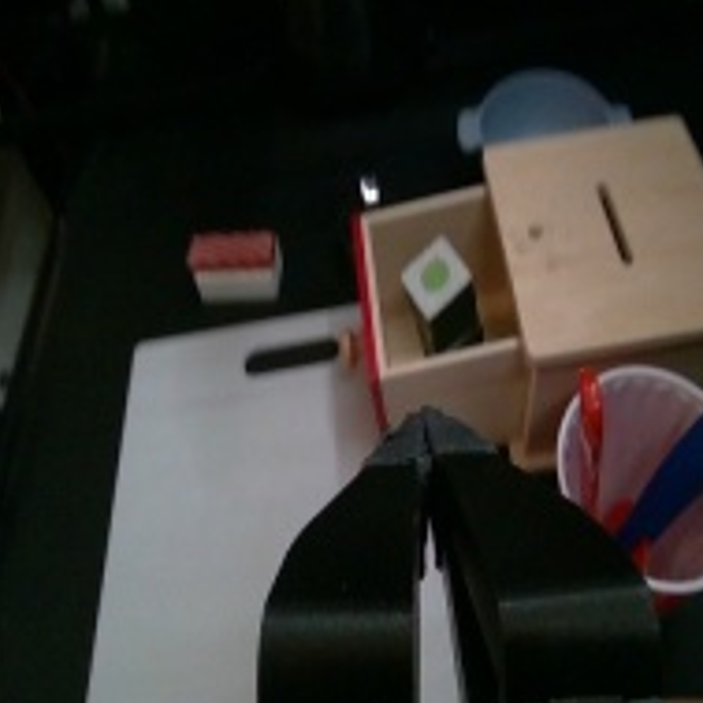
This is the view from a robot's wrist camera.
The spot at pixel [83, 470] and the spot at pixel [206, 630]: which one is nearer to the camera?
spot at pixel [206, 630]

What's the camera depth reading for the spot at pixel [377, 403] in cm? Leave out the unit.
40.0

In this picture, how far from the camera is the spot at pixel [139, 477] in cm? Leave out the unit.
44.0

